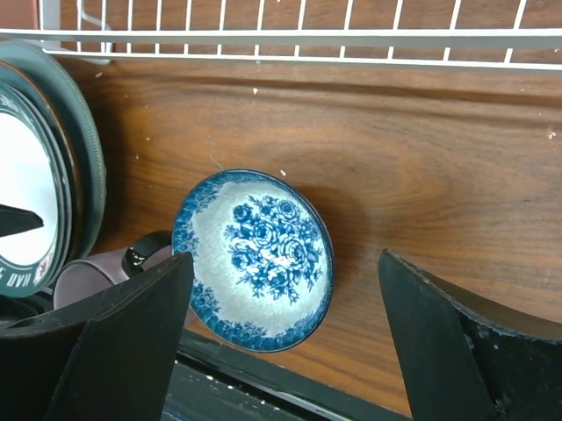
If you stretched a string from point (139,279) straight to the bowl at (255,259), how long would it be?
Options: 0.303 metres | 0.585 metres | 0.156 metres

0.156 metres

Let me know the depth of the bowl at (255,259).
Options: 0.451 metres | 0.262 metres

0.262 metres

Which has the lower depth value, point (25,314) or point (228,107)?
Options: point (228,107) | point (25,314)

point (228,107)

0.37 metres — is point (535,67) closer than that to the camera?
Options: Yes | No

Yes

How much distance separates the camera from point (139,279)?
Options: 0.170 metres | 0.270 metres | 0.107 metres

0.107 metres

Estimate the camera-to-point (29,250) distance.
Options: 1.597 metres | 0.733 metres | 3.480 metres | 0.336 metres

0.336 metres

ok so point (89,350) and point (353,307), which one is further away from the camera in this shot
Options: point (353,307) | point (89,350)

point (353,307)

